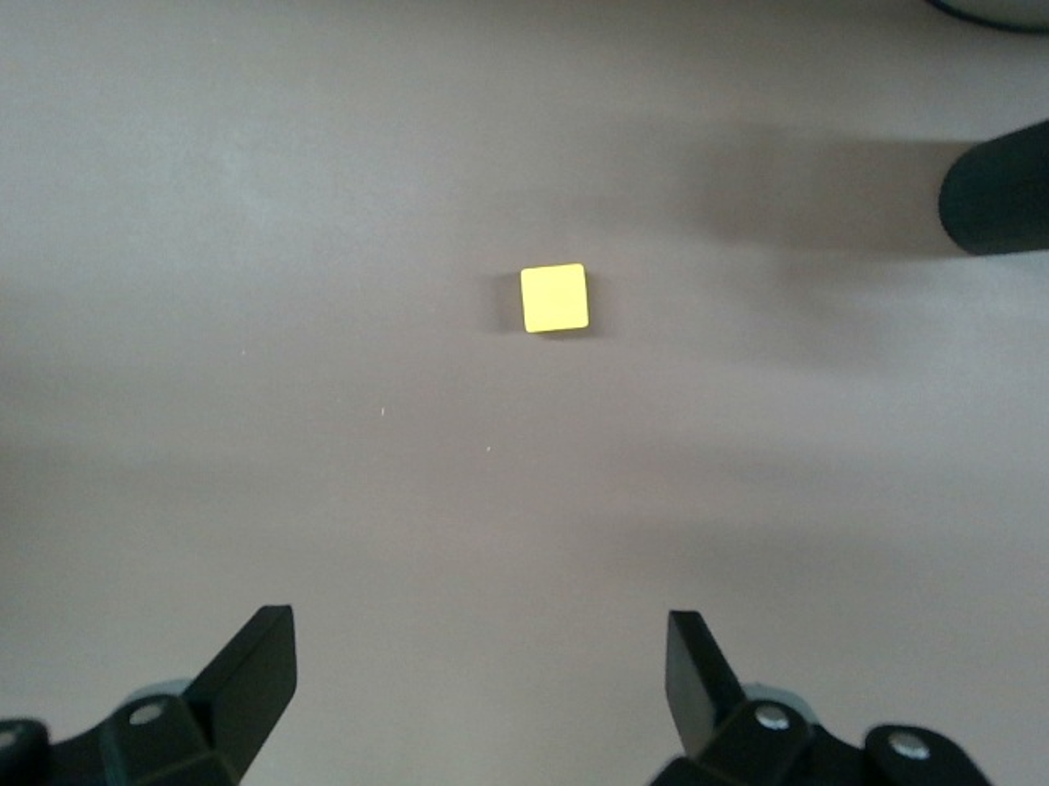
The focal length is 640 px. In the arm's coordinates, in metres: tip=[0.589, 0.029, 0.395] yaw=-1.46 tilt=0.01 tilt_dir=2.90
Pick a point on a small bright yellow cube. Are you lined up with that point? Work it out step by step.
Small bright yellow cube: at (551, 290)
Where the gripper would land: (513, 407)
Error right in the picture ≈ 0.032 m
Error up in the picture ≈ 0.099 m
Picture right, in the arm's axes = (cos(yaw), sin(yaw)) = (cos(-1.46), sin(-1.46)) = (0.111, -0.994)
Picture up, in the arm's axes = (-sin(yaw), cos(yaw)) = (0.994, 0.111)
Move = error right × picture right + error up × picture up = 0.032 × (0.111, -0.994) + 0.099 × (0.994, 0.111) = (0.102, -0.021) m
Goal = tip + move = (0.589, 0.029) + (0.102, -0.021) = (0.691, 0.008) m
Length of the move = √(0.102² + (-0.021)²) = 0.104 m
Lined up (within 0.02 m)? 0.104 ≥ 0.02, so no
